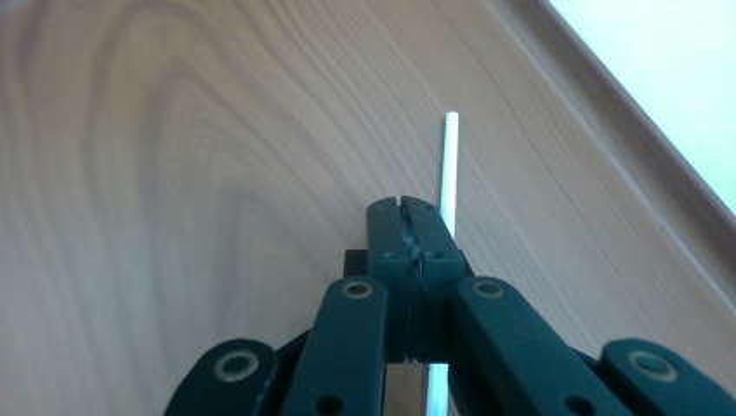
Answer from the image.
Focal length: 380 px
which is deeper the surface at (344, 285) or the surface at (153, 247)
The surface at (153, 247).
Find the depth of the white stick @ (450, 163). I need it in inches. Roughly is fine.
5 inches.
Range to the surface at (214, 195) (inches)? Roughly is fine.
5 inches.
Looking at this photo, what's the depth of the surface at (511, 177) (inches)? Roughly is fine.
5 inches.
please estimate depth for the surface at (68, 205)
I need it in inches. Roughly is fine.
5 inches.
Judging from the image, how far is the white stick @ (450, 163) from the surface at (214, 195) (inches)? Roughly is fine.
3 inches.
